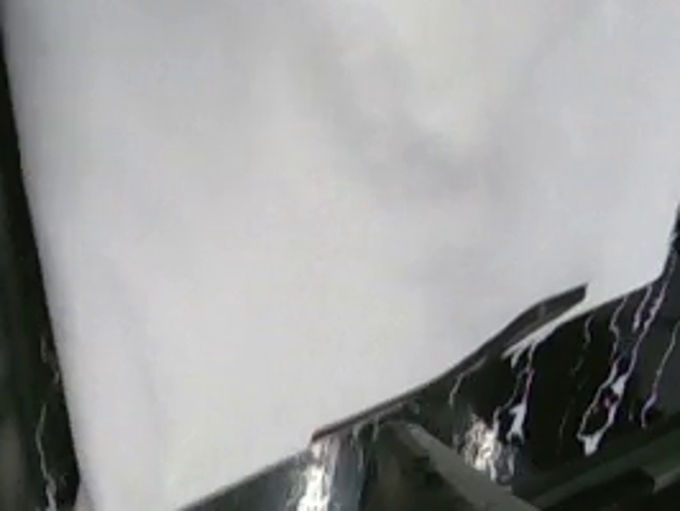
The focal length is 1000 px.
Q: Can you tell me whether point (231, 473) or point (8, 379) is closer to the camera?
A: The nearer one is point (8, 379).
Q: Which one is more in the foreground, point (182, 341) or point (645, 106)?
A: I'd say point (182, 341).
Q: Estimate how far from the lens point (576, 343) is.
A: Around 39.0 cm.
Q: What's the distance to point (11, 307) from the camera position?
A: 21.3 cm.
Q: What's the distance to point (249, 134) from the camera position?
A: It's 21.3 cm away.
